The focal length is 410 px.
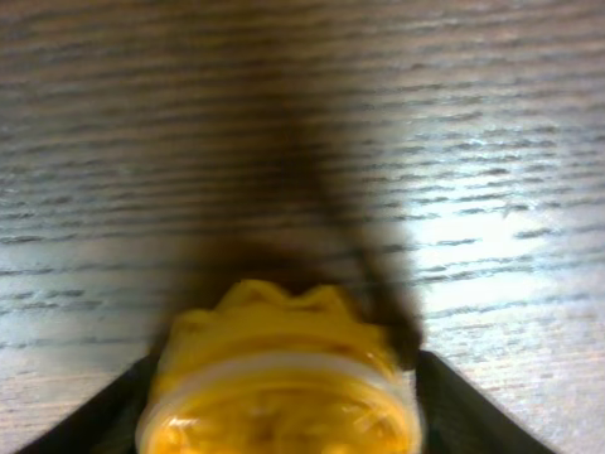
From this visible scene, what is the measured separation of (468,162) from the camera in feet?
0.243

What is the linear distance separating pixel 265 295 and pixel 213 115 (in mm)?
37

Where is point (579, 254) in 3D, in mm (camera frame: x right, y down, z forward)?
(57, 6, 88)

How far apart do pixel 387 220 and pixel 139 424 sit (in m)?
0.060

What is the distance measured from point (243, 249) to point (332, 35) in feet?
0.133

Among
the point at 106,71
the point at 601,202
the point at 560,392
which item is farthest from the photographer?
the point at 560,392

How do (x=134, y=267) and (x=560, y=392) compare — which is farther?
(x=560, y=392)

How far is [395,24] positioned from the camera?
0.200 ft

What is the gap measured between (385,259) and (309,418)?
0.033 metres

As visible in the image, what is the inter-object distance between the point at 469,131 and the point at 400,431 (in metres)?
0.056

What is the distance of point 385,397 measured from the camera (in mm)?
76

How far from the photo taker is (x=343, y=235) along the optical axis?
0.080 m

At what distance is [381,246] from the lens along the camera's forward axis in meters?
0.082

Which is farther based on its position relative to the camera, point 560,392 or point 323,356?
point 560,392

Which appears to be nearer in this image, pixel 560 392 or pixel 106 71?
pixel 106 71

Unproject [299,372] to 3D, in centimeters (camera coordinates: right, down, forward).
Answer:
(-0.1, 2.5, 7.2)

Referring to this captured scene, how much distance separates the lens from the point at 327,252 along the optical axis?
0.267ft

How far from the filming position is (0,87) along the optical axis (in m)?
0.059

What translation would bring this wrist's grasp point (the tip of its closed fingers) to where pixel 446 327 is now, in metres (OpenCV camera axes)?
(0.039, -0.011, 0.001)

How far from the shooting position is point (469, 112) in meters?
0.069

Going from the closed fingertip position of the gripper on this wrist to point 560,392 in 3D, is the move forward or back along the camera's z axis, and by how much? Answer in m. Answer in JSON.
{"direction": "forward", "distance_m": 0.020}

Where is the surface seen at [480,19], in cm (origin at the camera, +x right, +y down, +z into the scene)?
(2.6, -3.1, 6.2)

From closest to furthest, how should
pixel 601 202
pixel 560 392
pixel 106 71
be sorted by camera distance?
pixel 106 71, pixel 601 202, pixel 560 392

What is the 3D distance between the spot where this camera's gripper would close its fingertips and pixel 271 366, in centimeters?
2.6

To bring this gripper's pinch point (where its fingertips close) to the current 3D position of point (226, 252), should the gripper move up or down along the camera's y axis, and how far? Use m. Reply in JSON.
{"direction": "up", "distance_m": 0.029}

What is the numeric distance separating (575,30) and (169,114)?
0.064 m

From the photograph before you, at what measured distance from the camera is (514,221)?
8.2cm
